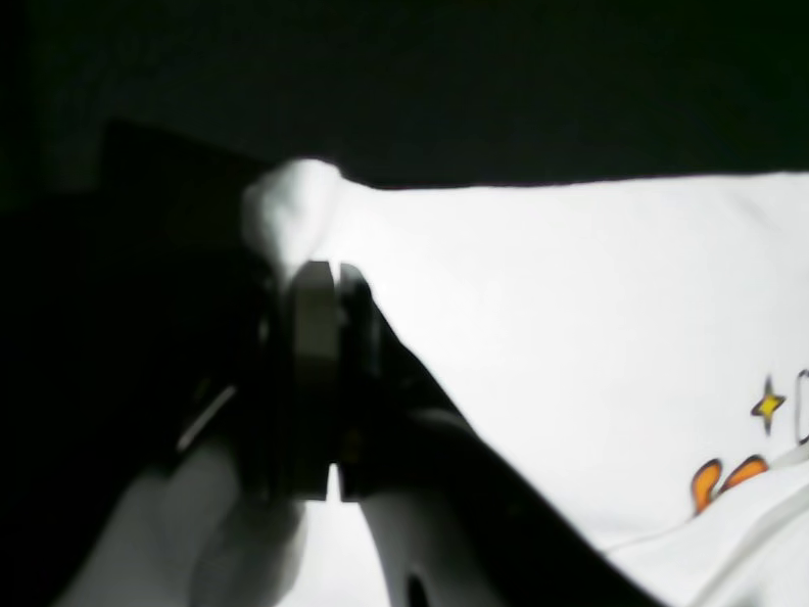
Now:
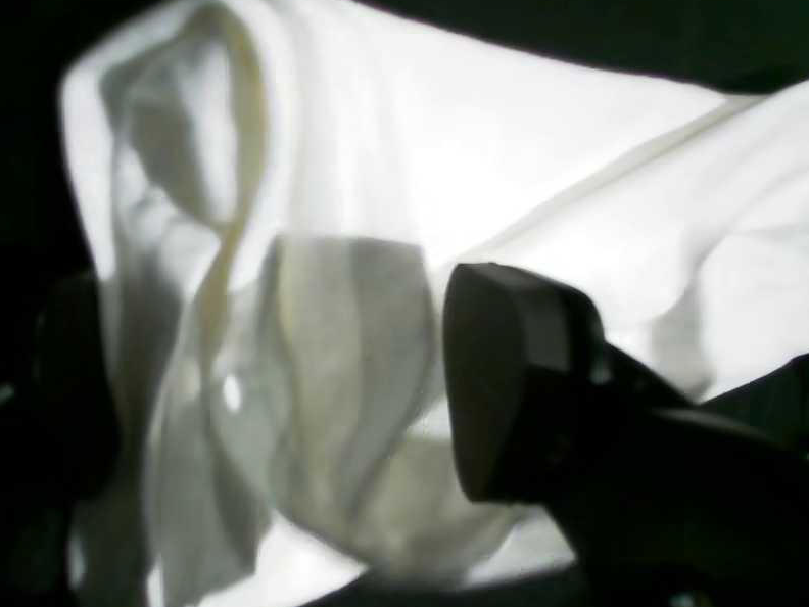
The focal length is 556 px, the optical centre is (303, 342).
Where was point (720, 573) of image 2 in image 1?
on the gripper
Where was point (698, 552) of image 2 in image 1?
on the gripper
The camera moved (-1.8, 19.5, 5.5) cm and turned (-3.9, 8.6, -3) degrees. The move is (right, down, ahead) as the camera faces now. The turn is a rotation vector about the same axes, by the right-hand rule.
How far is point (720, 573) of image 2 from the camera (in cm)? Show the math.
Same point in image 1: it moves with the camera, so can't triangulate
Depth ≈ 5.4 cm
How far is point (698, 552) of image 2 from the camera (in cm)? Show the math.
Same point in image 1: it moves with the camera, so can't triangulate
Depth ≈ 5.7 cm
